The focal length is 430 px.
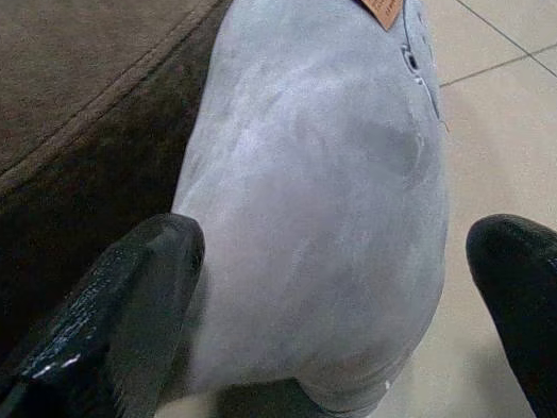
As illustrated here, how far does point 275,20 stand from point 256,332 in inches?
4.70

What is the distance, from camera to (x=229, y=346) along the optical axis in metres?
0.12

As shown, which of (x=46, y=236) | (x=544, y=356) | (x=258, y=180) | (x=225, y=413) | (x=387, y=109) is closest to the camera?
(x=544, y=356)

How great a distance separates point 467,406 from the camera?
421 millimetres

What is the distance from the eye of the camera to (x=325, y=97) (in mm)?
153

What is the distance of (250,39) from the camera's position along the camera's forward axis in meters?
0.17

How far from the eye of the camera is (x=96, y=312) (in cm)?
6.6

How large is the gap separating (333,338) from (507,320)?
7.5 cm

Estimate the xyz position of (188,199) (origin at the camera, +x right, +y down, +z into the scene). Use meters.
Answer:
(-0.026, -0.003, 0.130)

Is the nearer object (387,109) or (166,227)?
(166,227)

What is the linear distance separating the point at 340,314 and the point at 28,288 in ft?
0.51

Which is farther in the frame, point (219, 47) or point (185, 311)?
point (219, 47)

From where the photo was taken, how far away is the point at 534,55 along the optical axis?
2.344 ft

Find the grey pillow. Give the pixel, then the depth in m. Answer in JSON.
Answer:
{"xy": [322, 165], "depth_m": 0.144}

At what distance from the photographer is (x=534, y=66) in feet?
2.29

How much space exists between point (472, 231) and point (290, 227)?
0.05 metres

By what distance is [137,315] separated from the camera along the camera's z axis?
72mm

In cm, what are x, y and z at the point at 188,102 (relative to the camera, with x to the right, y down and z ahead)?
(-4.8, -5.8, 23.6)
